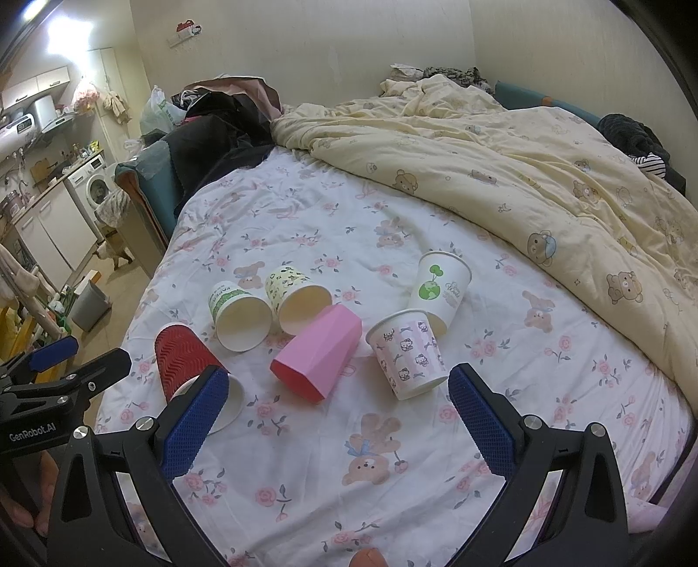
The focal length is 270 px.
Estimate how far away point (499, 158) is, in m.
0.461
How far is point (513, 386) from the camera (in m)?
0.229
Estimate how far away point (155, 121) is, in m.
0.795
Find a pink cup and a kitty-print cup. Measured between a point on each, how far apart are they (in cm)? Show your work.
Pink cup: at (311, 363), depth ≈ 23.6 cm
Kitty-print cup: at (299, 300), depth ≈ 29.5 cm
Difference in the image plane ≈ 5.8 cm
Depth difference = 29.5 − 23.6 = 5.9 cm
Total distance = √(difference in the image plane² + depth difference²) = √(5.8² + 5.9²) = 8.3 cm
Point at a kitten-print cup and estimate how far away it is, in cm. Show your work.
Position in the image: (403, 343)
Edges: (381, 367), (435, 339)
Size in pixels = √((435 − 381)² + (367 − 339)²) = 61 px
True size ≈ 5.7 cm
Depth = focal length × true size ÷ size in pixels = 270 × 5.7 ÷ 61 = 25.2 cm
